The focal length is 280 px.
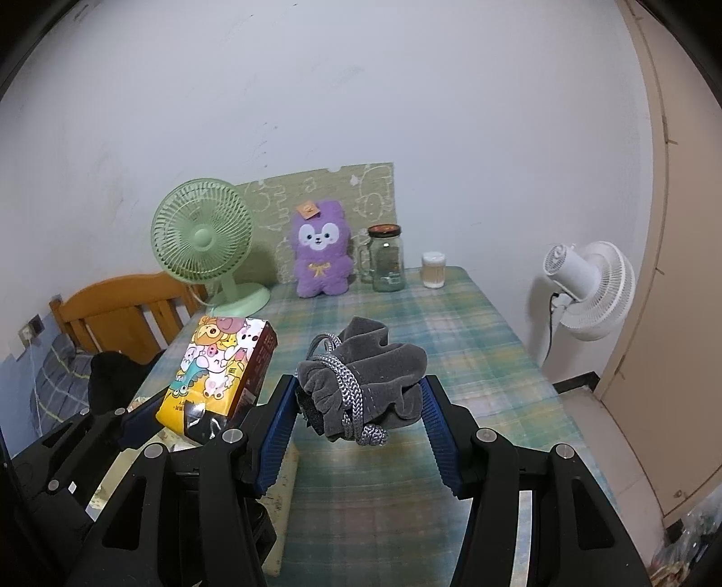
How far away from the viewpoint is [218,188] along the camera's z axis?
435 mm

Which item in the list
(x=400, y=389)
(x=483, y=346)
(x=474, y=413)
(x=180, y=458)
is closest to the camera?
(x=180, y=458)

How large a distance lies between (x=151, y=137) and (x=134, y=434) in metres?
0.802

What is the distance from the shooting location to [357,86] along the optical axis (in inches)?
19.17

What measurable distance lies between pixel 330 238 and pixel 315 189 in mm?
138

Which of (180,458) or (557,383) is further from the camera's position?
(557,383)

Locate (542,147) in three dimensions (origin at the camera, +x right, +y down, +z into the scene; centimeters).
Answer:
(50.8, -45.2, 54.3)

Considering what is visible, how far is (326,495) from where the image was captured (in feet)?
0.814

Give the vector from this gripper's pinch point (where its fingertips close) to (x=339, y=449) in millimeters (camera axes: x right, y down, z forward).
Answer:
(-24, 127, 170)

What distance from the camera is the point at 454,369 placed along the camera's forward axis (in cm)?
39.3

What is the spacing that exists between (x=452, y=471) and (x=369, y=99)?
0.690 m

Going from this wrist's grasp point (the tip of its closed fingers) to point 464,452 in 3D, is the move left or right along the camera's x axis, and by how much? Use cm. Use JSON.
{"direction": "right", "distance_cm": 3.0}

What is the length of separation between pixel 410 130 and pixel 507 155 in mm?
266

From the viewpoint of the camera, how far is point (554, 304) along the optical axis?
0.613 m

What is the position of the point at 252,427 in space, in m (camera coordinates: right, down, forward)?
(-0.036, 0.039, 0.082)

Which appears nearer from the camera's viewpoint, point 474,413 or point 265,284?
point 474,413

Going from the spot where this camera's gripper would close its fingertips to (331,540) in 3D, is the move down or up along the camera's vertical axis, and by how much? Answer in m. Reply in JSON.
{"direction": "down", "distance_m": 0.186}

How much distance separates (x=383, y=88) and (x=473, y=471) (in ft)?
2.308

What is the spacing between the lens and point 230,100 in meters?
0.475

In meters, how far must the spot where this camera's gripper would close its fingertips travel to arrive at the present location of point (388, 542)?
0.197

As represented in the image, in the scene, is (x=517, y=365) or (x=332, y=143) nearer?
(x=517, y=365)

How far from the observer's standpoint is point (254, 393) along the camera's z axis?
0.440 ft

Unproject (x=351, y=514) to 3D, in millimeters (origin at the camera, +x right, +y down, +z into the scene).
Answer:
(-7, 205, 227)

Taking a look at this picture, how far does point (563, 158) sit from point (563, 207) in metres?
0.152

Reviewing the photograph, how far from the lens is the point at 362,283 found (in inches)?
26.70

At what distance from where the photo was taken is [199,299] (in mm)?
683

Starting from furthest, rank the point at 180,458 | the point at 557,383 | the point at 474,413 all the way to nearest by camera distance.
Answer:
the point at 557,383, the point at 474,413, the point at 180,458
